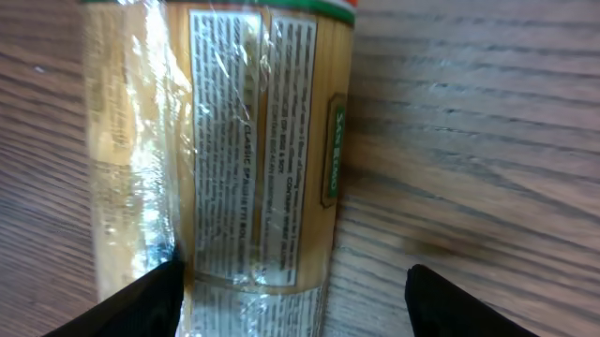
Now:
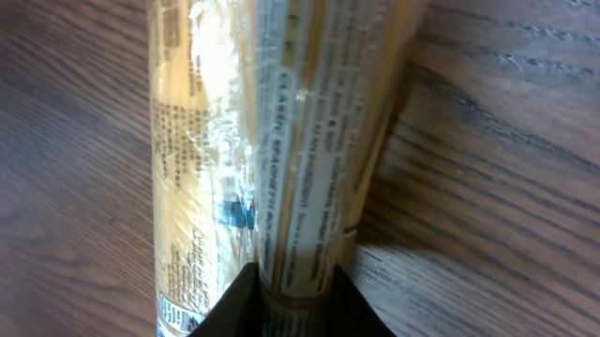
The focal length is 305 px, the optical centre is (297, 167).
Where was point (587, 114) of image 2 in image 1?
[396, 148]
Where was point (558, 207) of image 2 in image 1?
[399, 220]
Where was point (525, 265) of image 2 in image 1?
[390, 271]
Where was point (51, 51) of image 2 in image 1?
out of view
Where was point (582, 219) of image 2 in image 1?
[416, 226]
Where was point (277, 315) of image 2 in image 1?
moved
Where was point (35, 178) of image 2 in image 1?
out of view
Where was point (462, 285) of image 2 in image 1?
[351, 299]
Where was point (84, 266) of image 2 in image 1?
out of view
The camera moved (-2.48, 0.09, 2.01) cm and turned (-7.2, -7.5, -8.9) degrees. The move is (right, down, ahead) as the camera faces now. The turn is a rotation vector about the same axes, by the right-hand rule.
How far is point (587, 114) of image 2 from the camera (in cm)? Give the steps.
In image 1: (396, 148)
Lens distortion: small
With the camera's turn undone = (396, 148) rotated by (7.2, 7.5, 8.9) degrees = (449, 127)
Disparity in x = 449 − 587 = -138 px
Pixels from centre = 449 − 297 = 152 px
Depth = (focal length × move right − pixels from centre × move ahead) / disparity = (305 × (-2.48) − 152 × 2.01) / (-138) = (-756.4 − 305.52) / (-138) = -1061.92 / (-138) = 7.7 cm
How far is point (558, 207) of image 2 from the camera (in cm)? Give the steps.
In image 1: (399, 220)
Lens distortion: small
With the camera's turn undone = (399, 220) rotated by (7.2, 7.5, 8.9) degrees = (436, 202)
Disparity in x = 436 − 558 = -122 px
Pixels from centre = 436 − 297 = 139 px
Depth = (focal length × move right − pixels from centre × move ahead) / disparity = (305 × (-2.48) − 139 × 2.01) / (-122) = (-756.4 − 279.39) / (-122) = -1035.79 / (-122) = 8.5 cm
